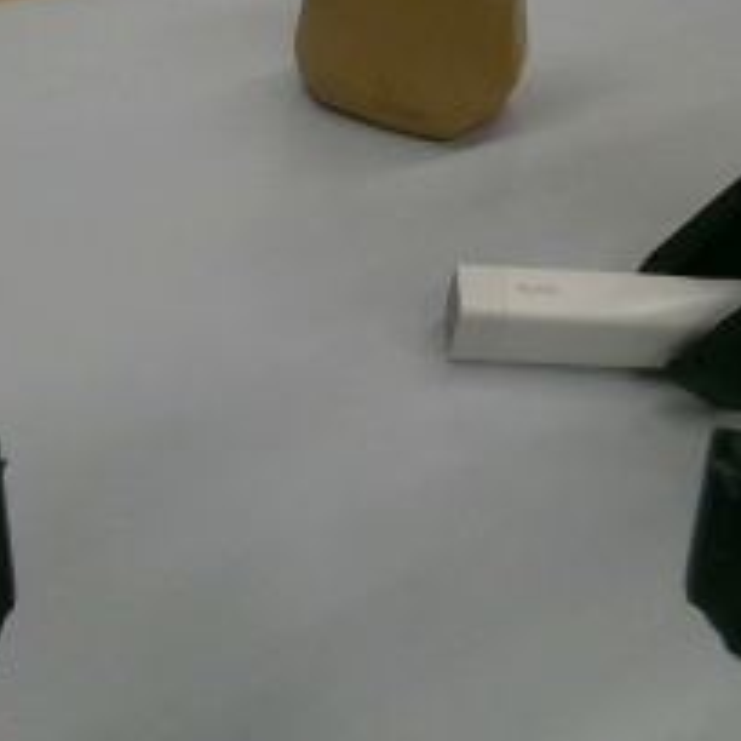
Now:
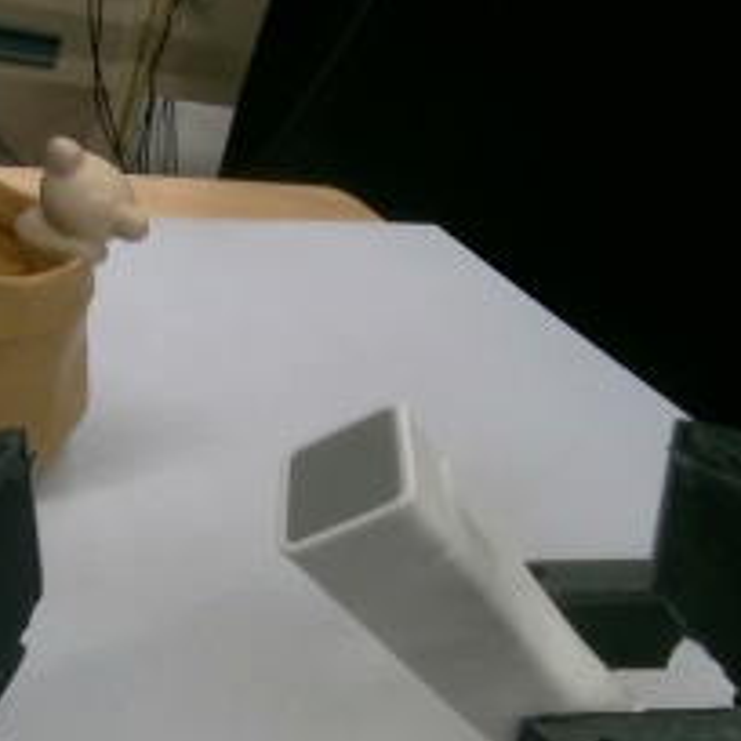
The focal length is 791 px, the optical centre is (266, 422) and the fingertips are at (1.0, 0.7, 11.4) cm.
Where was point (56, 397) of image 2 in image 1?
[511, 34]
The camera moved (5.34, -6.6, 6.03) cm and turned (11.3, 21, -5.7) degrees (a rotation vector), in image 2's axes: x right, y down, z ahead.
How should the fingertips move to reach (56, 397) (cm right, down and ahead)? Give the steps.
In image 1: (511, 34)
Lens distortion: small
With the camera's turn undone = (511, 34) rotated by (-11.3, -21, 5.7) degrees = (233, 236)
Parallax in x = 233 - 56 = 177 px
Pixels from centre = 233 - 266 = -33 px
Depth = (focal length · move right - pixels from centre · move ahead) / parallax = (791 · 5.34 - (-33) · 6.03) / 177 = (4223.94 - (-198.99)) / 177 = 4422.93 / 177 = 25.0 cm
Right of the camera = (x - centre x) · depth / focal length = (56 - 266) · 25.0 / 791 = -6.6 cm
Down from the camera = (y - centre y) · depth / focal length = (397 - 422) · 25.0 / 791 = -0.8 cm
From the fingertips = (right, down, depth) - fingertips = (-6.6, -0.8, 25.0) - (1.0, 0.7, 11.4) = (-7.6, -1.5, 13.6) cm
Between the fingers? no
